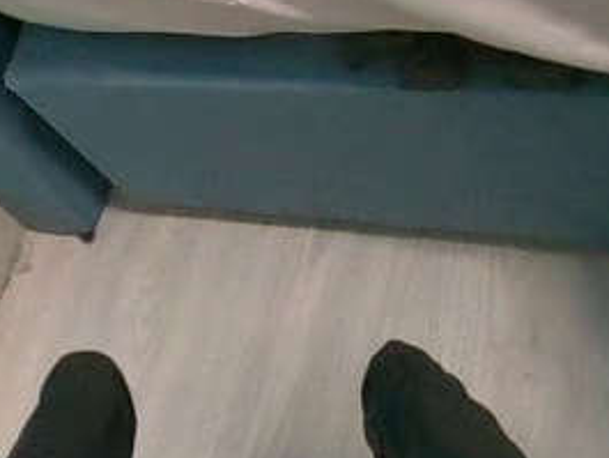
The point at column 24, row 8 is at a depth of 0.55 meters.
The camera is separated from the point at column 3, row 37 by 0.63 meters.
From where the picture was taken, the point at column 378, row 58 is about 0.51 meters away.
From the viewpoint of this photo, the point at column 247, row 54 is 0.53 meters away.
Weighing the point at column 304, row 28 against the point at column 587, row 24 for camera distance, the nearer is the point at column 587, row 24.
The estimated depth of the point at column 483, row 19 from the camera is 0.44 meters.
The direct distance between the point at column 378, row 58 and the point at column 587, row 24 works out to 0.12 meters.
